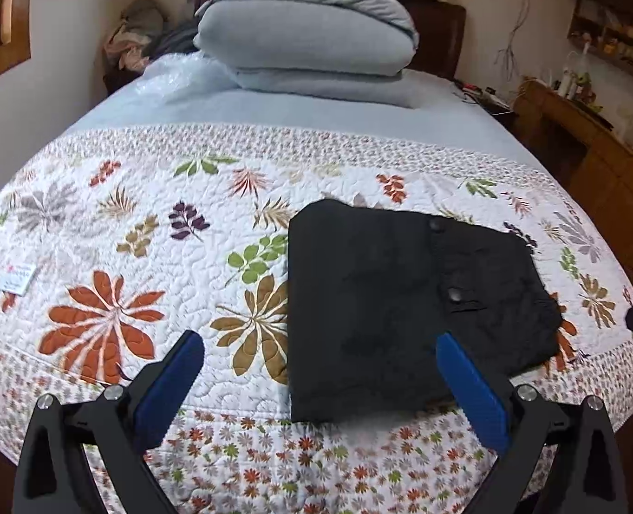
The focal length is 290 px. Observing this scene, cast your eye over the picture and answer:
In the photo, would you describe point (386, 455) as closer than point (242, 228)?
Yes

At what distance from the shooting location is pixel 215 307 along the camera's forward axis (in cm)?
30.3

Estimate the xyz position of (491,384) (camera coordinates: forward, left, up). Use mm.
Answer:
(72, -55, -41)

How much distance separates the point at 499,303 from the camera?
265mm

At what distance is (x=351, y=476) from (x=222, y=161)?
542 millimetres

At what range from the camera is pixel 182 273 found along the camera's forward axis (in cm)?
32.8

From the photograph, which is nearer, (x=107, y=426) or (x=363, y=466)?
(x=107, y=426)

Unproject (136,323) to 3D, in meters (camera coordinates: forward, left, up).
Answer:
(0.268, 0.202, -0.075)

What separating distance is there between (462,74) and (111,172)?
6.831 ft

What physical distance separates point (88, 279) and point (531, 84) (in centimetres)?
256.8

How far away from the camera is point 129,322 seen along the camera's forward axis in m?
0.266

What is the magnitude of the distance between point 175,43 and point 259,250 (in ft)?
4.943

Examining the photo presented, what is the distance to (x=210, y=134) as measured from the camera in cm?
58.6

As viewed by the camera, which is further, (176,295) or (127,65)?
(127,65)

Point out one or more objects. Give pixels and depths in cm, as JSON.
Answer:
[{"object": "black pants", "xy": [392, 302], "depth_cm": 26.5}, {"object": "folded grey duvet", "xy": [304, 38], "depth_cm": 66.5}, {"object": "floral quilt", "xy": [132, 238], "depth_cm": 35.0}]

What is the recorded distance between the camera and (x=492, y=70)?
1.457 metres

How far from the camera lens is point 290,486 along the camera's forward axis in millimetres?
189

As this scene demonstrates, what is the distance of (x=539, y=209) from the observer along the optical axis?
0.538 meters
